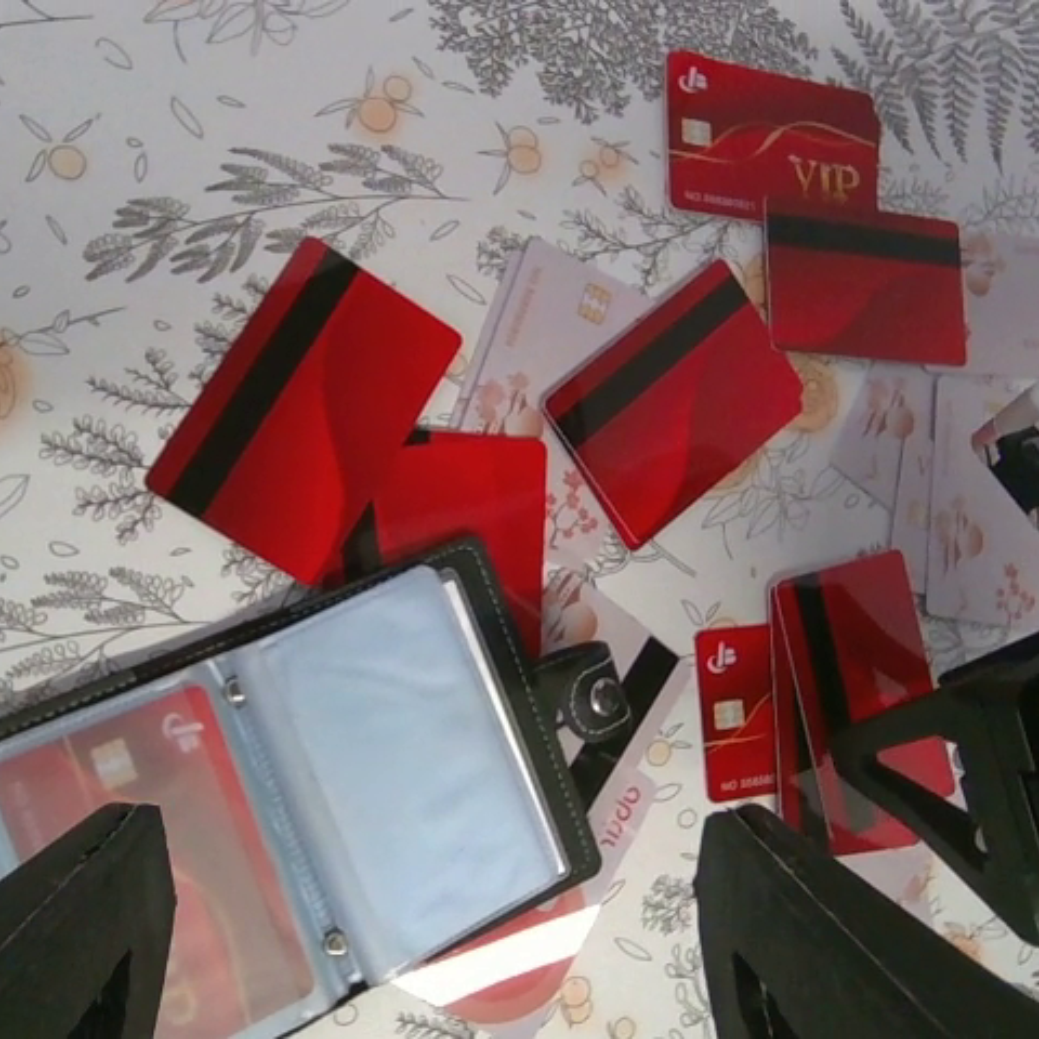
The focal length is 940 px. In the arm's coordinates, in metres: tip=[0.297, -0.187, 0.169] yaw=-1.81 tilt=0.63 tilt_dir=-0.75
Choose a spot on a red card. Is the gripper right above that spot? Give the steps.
Red card: at (189, 797)
Where the gripper would land: (240, 711)
Gap right in the image ≈ -0.012 m
Gap up in the image ≈ -0.021 m
Image right, in the arm's axes = (cos(yaw), sin(yaw)) = (cos(-1.81), sin(-1.81)) = (-0.237, -0.972)
Image up, in the arm's axes = (-sin(yaw), cos(yaw)) = (0.972, -0.237)
Move = gap right × image right + gap up × image up = -0.012 × (-0.237, -0.972) + (-0.021) × (0.972, -0.237) = (-0.018, 0.017) m
New position = tip + move = (0.297, -0.187) + (-0.018, 0.017) = (0.279, -0.170) m
Length of the move = √((-0.018)² + 0.017²) = 0.025 m
Lined up (within 0.02 m)? 0.025 ≥ 0.02, so no
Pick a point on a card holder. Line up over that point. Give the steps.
Card holder: at (412, 737)
Where the gripper would land: (240, 711)
Gap right in the image ≈ 0.046 m
Gap up in the image ≈ -0.008 m
Image right, in the arm's axes = (cos(yaw), sin(yaw)) = (cos(-1.81), sin(-1.81)) = (-0.237, -0.972)
Image up, in the arm's axes = (-sin(yaw), cos(yaw)) = (0.972, -0.237)
Move = gap right × image right + gap up × image up = 0.046 × (-0.237, -0.972) + (-0.008) × (0.972, -0.237) = (-0.019, -0.043) m
New position = tip + move = (0.297, -0.187) + (-0.019, -0.043) = (0.278, -0.230) m
Length of the move = √((-0.019)² + (-0.043)²) = 0.047 m
Already lined up (within 0.02 m)? 0.047 ≥ 0.02, so no
